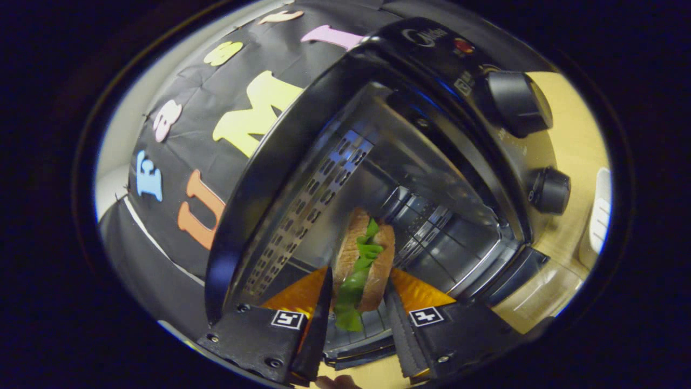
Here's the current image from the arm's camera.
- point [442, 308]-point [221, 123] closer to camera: point [442, 308]
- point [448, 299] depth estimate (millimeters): 70
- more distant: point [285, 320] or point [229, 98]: point [229, 98]
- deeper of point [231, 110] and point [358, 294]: point [231, 110]
